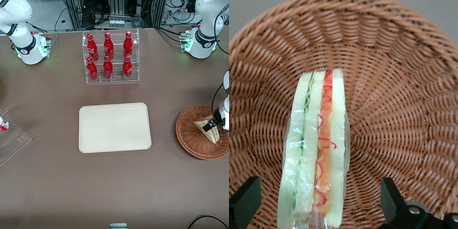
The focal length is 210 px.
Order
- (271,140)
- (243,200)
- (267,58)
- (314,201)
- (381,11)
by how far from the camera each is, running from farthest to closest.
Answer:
1. (271,140)
2. (267,58)
3. (381,11)
4. (314,201)
5. (243,200)

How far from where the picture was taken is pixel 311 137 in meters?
0.171

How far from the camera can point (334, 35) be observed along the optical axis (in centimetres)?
22.1

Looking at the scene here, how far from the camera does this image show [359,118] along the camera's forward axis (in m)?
0.246

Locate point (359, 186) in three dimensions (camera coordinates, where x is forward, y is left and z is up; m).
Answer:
(0.264, -0.020, -0.092)

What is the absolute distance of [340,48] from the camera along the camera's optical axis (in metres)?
0.233

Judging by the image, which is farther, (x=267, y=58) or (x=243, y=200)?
(x=267, y=58)

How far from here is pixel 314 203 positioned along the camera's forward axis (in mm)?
147

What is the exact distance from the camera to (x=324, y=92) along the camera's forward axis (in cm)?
19.4

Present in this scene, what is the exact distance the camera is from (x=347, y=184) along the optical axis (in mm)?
263

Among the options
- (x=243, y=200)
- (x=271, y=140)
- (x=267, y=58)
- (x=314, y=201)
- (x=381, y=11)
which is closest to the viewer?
(x=243, y=200)

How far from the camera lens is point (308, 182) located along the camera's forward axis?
0.151 m

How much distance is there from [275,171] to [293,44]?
0.519ft

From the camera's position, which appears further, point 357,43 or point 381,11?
point 357,43

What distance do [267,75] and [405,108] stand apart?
16.6 cm

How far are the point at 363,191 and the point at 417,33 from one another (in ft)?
0.638

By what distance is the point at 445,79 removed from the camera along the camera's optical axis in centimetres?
20.8

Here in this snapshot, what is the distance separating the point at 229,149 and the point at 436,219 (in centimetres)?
21.7

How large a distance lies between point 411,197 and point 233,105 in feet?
0.772

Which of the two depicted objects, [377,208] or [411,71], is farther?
[377,208]

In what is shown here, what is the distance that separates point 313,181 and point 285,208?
27 mm

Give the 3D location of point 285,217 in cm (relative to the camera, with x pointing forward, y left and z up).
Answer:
(14.3, 4.1, -7.3)

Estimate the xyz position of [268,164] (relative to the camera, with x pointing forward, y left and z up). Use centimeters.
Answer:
(25.6, 9.6, -6.3)
